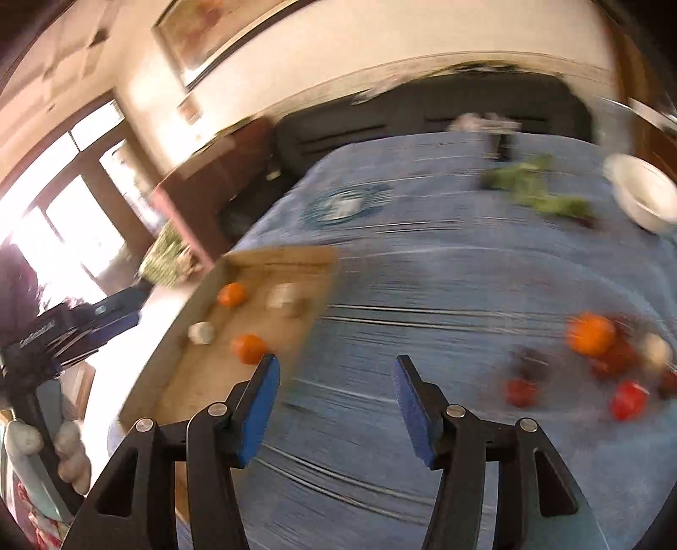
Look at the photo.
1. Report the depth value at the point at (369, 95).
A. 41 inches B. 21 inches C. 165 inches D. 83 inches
A. 41 inches
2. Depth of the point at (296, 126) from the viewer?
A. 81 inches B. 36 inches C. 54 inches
C. 54 inches
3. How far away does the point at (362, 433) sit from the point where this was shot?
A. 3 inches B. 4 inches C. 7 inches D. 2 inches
C. 7 inches
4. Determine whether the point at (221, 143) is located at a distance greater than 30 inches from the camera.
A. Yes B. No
A. Yes
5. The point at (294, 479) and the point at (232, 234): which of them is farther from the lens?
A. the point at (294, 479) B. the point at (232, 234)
B. the point at (232, 234)
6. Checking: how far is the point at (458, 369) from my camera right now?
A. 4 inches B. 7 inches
B. 7 inches
